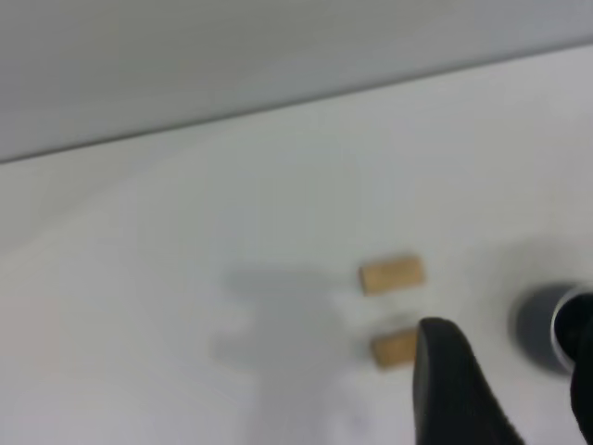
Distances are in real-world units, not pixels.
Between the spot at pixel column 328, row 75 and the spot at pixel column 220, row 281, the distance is 24.7 centimeters.
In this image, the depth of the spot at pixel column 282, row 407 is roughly 56.2 centimeters.
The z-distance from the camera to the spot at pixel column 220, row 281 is 58.8 centimeters.
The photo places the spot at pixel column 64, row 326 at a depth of 59.1 centimeters.
